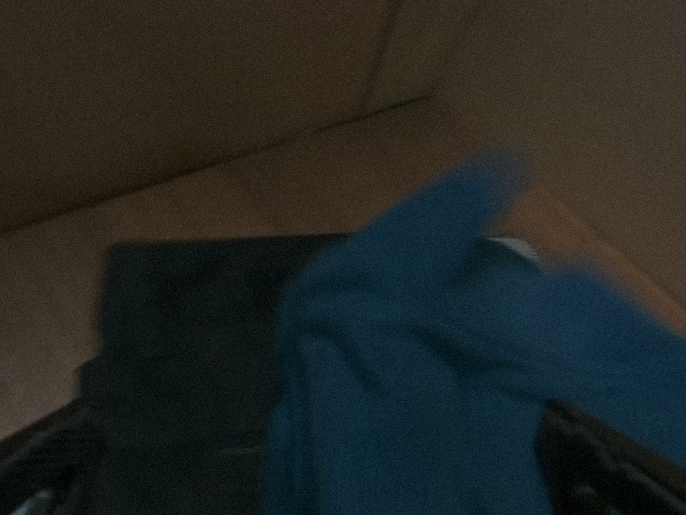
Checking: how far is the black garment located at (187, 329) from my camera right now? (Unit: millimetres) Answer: About 297 millimetres from the camera.
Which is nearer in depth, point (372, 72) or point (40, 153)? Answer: The nearer one is point (40, 153).
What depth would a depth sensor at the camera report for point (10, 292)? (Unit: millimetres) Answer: Point (10, 292) sits about 290 millimetres away.
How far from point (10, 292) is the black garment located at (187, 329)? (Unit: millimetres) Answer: I'd say 118 millimetres.
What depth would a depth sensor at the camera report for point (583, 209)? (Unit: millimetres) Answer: Depth: 446 millimetres.
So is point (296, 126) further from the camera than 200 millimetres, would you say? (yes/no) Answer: yes
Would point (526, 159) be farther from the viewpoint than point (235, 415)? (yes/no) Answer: yes
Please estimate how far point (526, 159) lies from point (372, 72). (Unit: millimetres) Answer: I get 175 millimetres.
